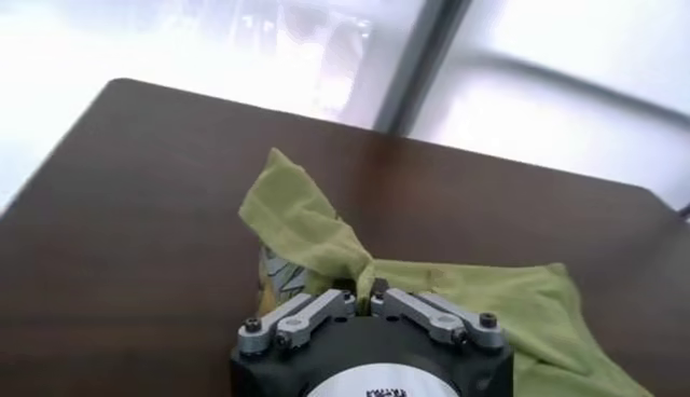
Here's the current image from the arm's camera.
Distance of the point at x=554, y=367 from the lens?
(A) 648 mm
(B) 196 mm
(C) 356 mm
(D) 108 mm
C
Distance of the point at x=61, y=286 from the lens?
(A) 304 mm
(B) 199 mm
A
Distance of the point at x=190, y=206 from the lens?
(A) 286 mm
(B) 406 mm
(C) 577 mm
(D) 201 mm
B
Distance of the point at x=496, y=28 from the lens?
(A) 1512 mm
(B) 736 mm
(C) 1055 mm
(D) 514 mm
B
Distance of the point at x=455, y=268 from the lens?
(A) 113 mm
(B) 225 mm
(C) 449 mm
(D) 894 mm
C
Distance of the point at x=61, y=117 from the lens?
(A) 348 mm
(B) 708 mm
B
